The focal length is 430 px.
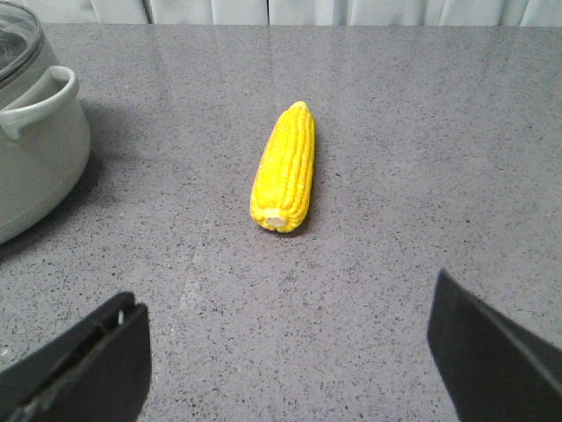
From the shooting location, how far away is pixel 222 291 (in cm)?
34.3

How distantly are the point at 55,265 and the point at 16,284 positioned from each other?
0.031 metres

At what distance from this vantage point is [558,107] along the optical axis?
0.507 metres

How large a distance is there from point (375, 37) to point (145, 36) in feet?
1.170

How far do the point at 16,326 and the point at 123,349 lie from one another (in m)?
0.285

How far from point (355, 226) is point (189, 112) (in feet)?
0.855

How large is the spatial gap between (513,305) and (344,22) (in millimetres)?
519

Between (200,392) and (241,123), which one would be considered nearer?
(200,392)

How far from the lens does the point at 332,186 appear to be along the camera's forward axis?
425 mm

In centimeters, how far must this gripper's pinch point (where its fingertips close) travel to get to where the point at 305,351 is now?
20.3

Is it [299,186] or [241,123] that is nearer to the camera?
[299,186]

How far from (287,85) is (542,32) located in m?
0.402

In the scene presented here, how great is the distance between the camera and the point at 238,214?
0.402m

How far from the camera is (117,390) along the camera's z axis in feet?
0.322

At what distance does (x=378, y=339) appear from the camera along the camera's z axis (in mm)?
310

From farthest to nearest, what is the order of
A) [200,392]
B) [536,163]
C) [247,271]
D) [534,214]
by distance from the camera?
[536,163], [534,214], [247,271], [200,392]

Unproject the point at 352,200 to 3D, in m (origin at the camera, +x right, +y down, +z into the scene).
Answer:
(0.071, -0.001, 0.411)

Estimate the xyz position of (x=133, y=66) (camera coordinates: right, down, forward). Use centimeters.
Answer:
(-20.3, -18.9, 61.4)

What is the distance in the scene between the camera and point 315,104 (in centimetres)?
53.3

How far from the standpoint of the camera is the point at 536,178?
424 mm

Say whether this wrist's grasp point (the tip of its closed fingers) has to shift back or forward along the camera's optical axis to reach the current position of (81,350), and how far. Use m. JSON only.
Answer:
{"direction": "back", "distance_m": 0.032}

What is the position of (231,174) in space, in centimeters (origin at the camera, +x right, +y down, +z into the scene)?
(-4.8, -2.7, 44.4)

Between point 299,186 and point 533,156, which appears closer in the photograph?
point 299,186

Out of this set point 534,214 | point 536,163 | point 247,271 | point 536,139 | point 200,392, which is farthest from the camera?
point 536,139

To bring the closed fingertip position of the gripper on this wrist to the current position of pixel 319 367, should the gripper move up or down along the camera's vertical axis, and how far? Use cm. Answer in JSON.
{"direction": "down", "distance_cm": 8.2}

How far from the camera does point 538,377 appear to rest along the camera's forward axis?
0.071 meters

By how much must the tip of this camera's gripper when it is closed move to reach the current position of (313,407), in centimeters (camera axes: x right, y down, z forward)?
(1.9, 10.0, 16.2)
